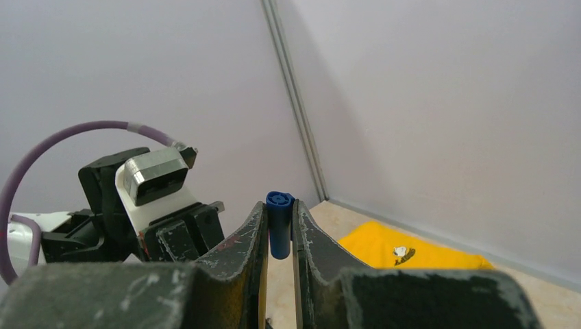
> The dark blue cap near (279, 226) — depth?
Looks like 14.5 cm.
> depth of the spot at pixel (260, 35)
The camera is 88.5 cm from the spot at pixel (260, 35).
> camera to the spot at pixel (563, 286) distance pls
Somewhere near 51.3 cm.
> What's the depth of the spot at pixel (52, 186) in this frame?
It's about 66.9 cm away.
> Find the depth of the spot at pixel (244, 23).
It's roughly 85.6 cm from the lens.
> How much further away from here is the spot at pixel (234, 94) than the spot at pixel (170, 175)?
Depth difference is 63.7 cm.
